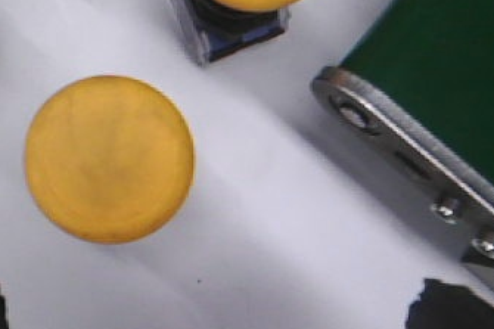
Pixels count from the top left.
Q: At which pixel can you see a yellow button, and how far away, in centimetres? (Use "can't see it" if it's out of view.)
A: (109, 157), 16.0 centimeters
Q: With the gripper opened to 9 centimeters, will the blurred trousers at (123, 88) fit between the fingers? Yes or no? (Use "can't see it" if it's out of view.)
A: can't see it
